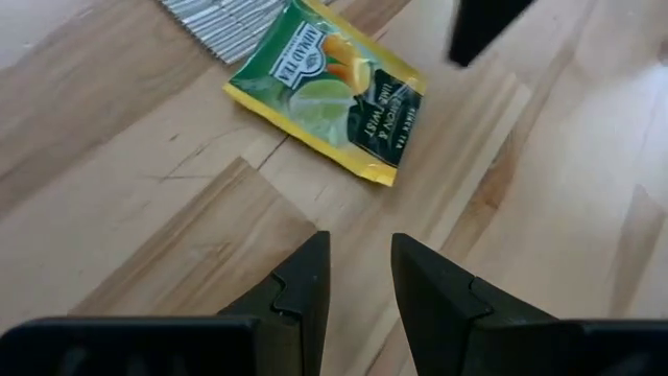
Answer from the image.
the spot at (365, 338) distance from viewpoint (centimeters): 13
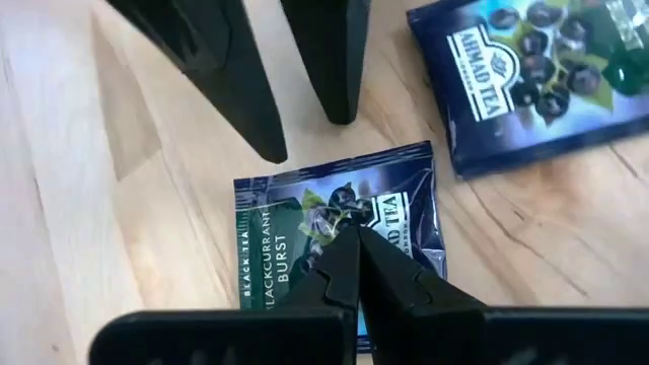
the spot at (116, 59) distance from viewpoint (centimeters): 17
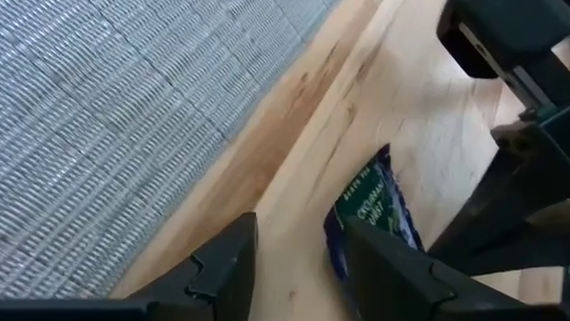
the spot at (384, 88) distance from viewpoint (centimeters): 16
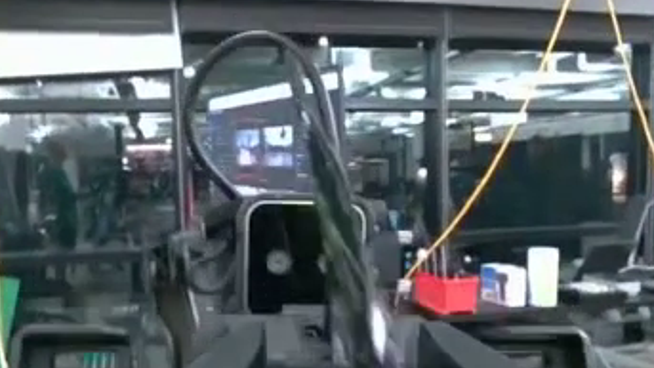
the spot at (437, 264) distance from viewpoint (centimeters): 259
